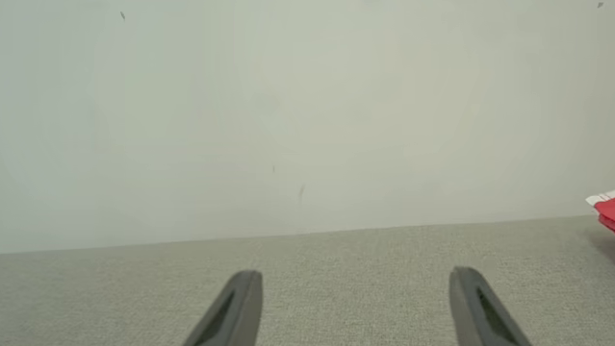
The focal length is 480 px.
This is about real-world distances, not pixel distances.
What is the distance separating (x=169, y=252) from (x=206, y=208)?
0.197 meters

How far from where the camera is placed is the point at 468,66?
1.972ft

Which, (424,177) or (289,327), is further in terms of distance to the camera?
(424,177)

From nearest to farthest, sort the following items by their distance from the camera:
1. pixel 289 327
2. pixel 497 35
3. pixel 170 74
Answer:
pixel 289 327, pixel 497 35, pixel 170 74

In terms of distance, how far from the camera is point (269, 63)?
648 millimetres

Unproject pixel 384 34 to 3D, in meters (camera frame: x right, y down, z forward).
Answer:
(0.096, -0.168, 0.613)

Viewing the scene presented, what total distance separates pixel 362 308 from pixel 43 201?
23.47 inches

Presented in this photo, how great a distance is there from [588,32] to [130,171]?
630 mm

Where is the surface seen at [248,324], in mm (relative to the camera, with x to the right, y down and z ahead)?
(-12, 31, 96)

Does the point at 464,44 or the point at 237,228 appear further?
the point at 237,228

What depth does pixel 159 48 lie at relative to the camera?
0.669 meters

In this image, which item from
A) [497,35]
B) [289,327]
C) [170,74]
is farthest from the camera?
[170,74]

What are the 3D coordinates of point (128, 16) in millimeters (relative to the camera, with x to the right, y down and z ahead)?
(-219, -190, 668)

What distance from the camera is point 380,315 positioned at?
33.2 centimetres

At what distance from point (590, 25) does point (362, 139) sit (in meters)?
0.307

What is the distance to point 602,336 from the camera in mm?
273

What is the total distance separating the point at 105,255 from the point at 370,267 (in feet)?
0.982

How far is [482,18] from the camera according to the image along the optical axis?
587mm

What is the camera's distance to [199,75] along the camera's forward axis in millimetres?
667

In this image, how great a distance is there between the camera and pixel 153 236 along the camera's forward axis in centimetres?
73.9

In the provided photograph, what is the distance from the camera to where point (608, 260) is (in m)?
0.365

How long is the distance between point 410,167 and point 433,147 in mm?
41
